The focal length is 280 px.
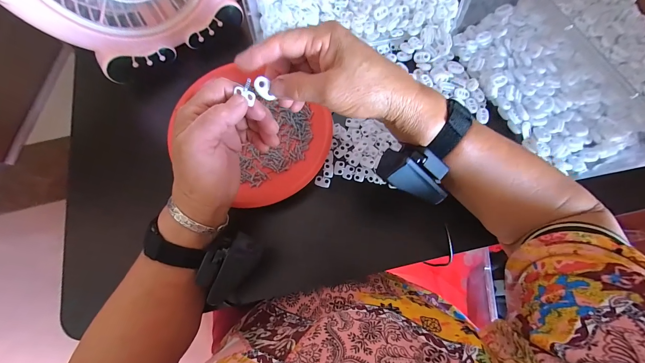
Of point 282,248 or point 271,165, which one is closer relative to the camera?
point 271,165

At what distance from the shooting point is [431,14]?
39.2cm

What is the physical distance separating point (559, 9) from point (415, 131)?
13.47 inches

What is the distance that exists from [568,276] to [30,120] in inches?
71.01

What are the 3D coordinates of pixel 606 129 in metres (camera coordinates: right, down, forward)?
(0.364, -0.067, 0.356)

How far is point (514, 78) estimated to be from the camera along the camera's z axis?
14.69 inches

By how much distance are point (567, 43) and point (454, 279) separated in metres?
0.449

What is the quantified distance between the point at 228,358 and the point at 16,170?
1.585 m

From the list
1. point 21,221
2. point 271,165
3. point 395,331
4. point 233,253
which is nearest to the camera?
point 395,331

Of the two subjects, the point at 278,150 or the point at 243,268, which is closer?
the point at 243,268

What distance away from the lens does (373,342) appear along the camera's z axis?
20.5cm

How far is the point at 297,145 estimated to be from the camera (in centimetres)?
36.0

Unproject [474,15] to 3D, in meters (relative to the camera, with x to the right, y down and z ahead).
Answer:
(0.218, -0.238, 0.397)

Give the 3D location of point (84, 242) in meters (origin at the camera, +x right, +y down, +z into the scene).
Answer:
(-0.298, 0.076, 0.349)

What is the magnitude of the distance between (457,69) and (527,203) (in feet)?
0.734

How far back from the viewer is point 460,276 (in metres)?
0.579

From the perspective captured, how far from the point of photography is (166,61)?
0.383 metres

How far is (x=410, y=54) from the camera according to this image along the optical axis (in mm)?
398

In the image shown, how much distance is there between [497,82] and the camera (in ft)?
1.204

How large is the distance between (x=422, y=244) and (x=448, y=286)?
11.23 inches

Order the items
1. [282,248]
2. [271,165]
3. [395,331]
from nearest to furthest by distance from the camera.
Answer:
[395,331] < [271,165] < [282,248]

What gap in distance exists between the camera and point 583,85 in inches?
14.27

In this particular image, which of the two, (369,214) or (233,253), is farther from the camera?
(369,214)
